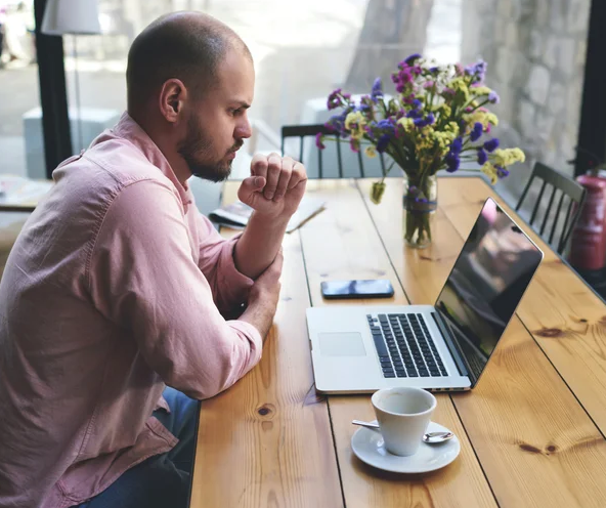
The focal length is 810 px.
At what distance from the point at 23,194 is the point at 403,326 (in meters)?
2.29

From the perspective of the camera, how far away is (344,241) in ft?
6.82

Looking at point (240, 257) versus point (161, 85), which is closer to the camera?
point (161, 85)

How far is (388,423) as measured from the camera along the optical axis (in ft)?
3.55

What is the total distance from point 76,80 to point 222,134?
306 centimetres

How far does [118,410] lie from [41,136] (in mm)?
3324

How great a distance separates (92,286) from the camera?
121 cm

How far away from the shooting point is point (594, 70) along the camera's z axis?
349cm

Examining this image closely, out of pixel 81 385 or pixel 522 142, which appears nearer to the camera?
pixel 81 385

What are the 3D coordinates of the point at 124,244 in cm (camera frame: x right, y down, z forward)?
(-26, -1, 119)

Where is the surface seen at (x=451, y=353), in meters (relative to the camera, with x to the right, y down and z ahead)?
(0.26, 0.17, 1.41)

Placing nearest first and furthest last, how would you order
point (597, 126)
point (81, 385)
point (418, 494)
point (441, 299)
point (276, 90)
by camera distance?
point (418, 494) < point (81, 385) < point (441, 299) < point (597, 126) < point (276, 90)

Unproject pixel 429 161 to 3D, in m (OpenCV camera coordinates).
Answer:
(0.29, -0.22, 1.88)

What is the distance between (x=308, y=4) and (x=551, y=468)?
11.3 ft

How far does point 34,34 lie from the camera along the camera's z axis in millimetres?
4158

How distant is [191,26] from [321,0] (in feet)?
9.58

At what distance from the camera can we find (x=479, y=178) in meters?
2.64

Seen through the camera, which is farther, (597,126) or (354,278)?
(597,126)

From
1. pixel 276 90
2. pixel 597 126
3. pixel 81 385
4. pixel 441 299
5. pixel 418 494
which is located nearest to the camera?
pixel 418 494

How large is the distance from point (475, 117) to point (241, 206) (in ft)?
2.43

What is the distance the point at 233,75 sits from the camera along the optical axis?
1384 millimetres

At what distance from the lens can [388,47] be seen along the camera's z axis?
13.9 ft

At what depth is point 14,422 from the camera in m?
1.28
